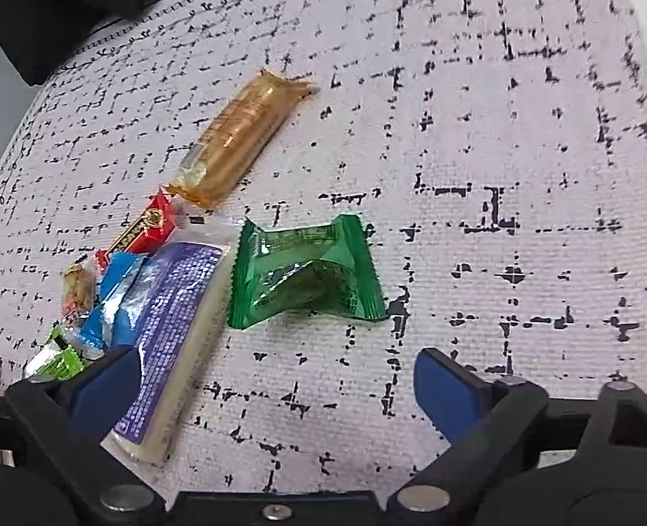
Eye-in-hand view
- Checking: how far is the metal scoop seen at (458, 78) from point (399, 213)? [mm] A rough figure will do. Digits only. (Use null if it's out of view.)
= null
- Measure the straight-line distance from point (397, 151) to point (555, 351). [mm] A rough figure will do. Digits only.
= 121
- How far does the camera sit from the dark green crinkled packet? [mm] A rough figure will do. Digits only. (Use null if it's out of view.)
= 199
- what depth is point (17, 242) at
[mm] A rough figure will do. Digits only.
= 404
